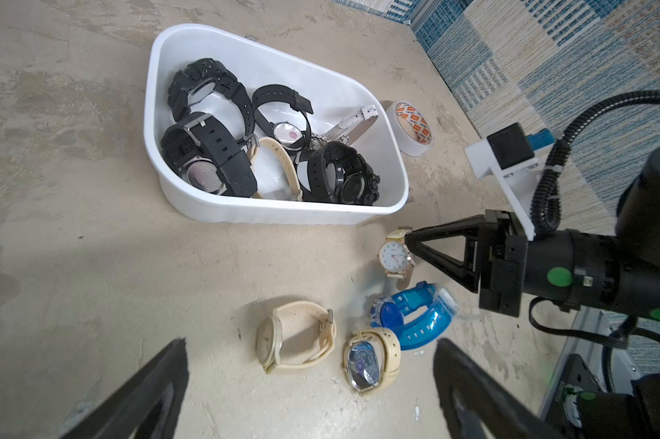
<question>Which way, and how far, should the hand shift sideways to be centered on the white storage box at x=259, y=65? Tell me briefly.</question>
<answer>54 mm to the left or so.</answer>
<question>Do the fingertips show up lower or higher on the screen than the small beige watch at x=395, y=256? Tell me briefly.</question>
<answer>In the photo, the fingertips appear lower than the small beige watch at x=395, y=256.</answer>
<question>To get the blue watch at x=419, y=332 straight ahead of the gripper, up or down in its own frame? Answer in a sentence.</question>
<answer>You'd move down.</answer>
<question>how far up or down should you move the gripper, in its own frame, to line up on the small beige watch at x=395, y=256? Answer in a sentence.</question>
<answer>Move the gripper 87 mm down.</answer>
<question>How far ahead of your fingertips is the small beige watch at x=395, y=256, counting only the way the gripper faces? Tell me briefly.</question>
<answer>Approx. 162 mm.</answer>
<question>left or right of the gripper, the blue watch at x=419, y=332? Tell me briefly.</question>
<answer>Looks like right.</answer>
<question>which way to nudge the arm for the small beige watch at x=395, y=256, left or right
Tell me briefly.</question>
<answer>Right.</answer>
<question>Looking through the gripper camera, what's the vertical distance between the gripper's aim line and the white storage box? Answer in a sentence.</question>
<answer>Offset is 85 mm up.</answer>
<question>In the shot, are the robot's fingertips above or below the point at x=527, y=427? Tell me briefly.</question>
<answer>In the shot, the robot's fingertips are above the point at x=527, y=427.</answer>
